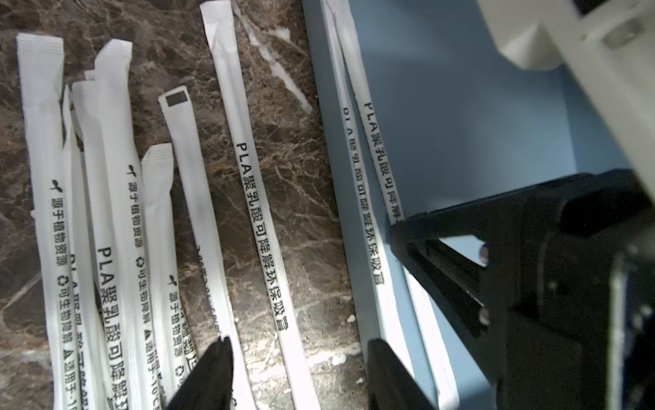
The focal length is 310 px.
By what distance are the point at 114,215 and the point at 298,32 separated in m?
0.124

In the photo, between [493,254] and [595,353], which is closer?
[595,353]

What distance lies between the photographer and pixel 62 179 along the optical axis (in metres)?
0.117

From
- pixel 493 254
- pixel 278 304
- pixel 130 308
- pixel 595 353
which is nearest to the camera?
pixel 595 353

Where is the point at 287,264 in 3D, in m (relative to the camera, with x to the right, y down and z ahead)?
(-0.022, 0.028, 0.165)

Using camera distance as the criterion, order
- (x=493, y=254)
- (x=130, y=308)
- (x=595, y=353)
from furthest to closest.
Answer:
(x=130, y=308) → (x=493, y=254) → (x=595, y=353)

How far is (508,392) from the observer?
3.75 inches

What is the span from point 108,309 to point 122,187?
0.159 feet

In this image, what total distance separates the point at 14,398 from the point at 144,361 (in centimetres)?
5.9

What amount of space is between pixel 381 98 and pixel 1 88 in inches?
7.12

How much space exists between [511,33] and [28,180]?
19.1cm

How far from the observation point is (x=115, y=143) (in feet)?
0.404

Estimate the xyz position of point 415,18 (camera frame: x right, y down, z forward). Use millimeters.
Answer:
(50, -101, 178)

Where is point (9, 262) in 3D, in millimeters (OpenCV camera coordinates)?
(-139, 24, 122)

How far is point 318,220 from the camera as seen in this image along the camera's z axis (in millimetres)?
169

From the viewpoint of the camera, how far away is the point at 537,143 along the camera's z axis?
8.29 inches

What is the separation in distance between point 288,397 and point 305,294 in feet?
0.161

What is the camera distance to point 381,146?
169mm

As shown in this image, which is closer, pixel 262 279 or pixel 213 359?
pixel 213 359

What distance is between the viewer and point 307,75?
0.163 meters

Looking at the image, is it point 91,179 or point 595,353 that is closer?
point 595,353

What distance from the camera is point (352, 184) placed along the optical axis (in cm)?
15.5

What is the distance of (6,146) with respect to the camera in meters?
0.119
